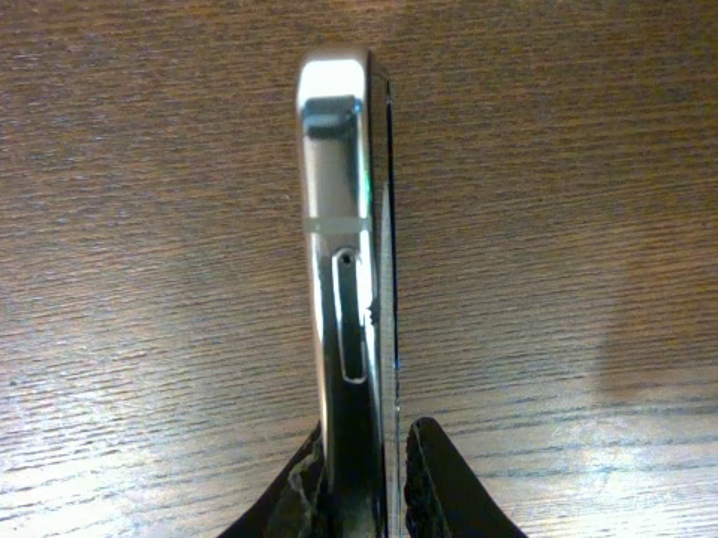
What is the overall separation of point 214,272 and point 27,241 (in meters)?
0.047

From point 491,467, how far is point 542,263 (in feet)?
0.220

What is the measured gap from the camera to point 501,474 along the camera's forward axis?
0.149 metres

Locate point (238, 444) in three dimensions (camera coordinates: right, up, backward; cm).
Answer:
(-3.6, -5.2, -14.6)

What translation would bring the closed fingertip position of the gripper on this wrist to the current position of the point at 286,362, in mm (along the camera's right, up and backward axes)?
(-25, 8, -42)

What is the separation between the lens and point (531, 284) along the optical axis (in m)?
0.128

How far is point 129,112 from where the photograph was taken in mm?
116

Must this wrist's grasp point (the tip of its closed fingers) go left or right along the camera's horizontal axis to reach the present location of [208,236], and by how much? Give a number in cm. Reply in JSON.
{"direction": "left", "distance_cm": 4.3}

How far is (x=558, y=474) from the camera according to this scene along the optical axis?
0.149 meters

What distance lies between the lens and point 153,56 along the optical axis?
0.112 metres

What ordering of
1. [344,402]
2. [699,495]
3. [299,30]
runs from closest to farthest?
[344,402]
[299,30]
[699,495]

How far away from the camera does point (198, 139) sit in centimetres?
11.8

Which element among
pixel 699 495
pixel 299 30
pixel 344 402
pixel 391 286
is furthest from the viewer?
pixel 699 495

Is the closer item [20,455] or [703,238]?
[703,238]

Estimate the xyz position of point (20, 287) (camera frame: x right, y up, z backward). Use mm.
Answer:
(-88, -5, -131)

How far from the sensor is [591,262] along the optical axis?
126mm

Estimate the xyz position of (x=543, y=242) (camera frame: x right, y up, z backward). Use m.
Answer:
(0.048, 0.007, -0.124)

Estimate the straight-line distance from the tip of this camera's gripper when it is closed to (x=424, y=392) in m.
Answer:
0.047

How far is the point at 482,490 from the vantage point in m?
0.065

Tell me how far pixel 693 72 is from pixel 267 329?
0.124m

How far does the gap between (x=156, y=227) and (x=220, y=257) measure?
0.68 inches

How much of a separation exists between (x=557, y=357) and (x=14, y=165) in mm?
148

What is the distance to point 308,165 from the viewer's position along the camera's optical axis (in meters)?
0.059

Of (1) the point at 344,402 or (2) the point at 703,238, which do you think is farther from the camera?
(2) the point at 703,238

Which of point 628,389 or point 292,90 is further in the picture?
point 628,389

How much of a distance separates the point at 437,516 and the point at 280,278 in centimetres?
7.7

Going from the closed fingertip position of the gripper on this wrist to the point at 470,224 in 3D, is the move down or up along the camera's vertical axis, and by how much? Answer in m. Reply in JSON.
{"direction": "up", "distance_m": 0.045}
